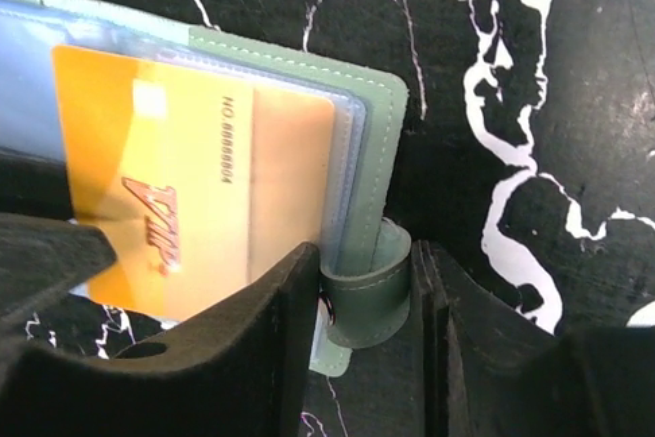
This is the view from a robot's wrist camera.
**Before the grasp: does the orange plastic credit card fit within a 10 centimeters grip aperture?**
yes

